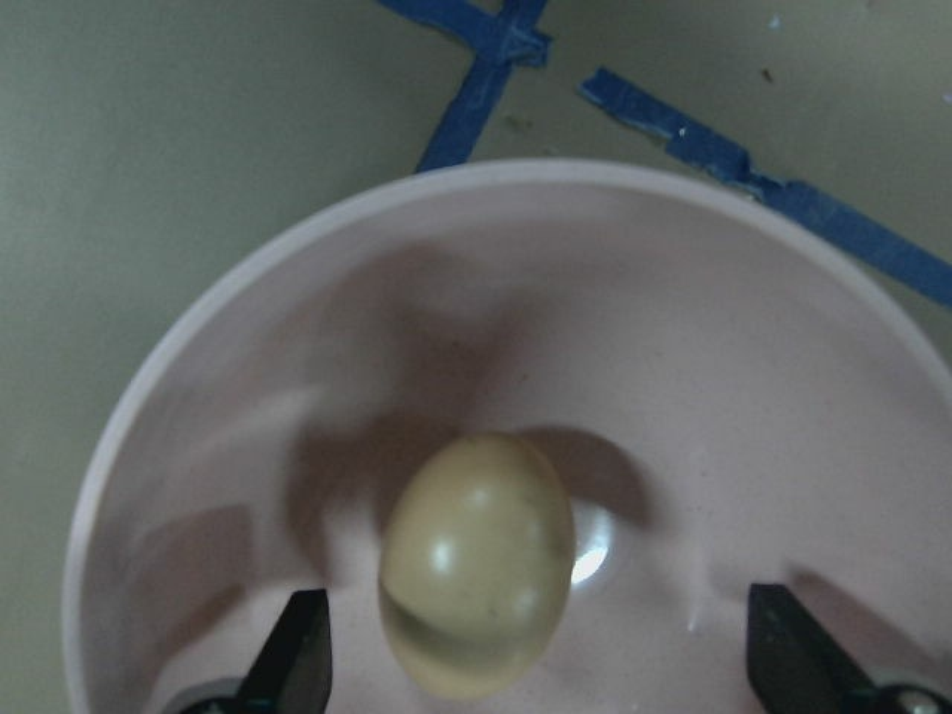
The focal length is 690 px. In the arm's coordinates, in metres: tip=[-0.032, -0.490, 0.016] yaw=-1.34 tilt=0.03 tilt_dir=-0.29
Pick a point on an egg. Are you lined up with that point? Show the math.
Egg: pixel (478, 557)
Where the gripper would land: (533, 606)
Gap right in the image ≈ -0.012 m
Gap up in the image ≈ 0.019 m
Image right, in the arm's axes = (cos(yaw), sin(yaw)) = (cos(-1.34), sin(-1.34)) = (0.229, -0.973)
Image up, in the arm's axes = (-sin(yaw), cos(yaw)) = (0.973, 0.229)
Move = gap right · image right + gap up · image up = -0.012 · (0.229, -0.973) + 0.019 · (0.973, 0.229) = (0.016, 0.016) m
Goal = tip + move = (-0.032, -0.490) + (0.016, 0.016) = (-0.016, -0.474) m
Length of the move = √(0.016² + 0.016²) = 0.023 m
Lined up (within 0.02 m)? 0.023 ≥ 0.02, so no
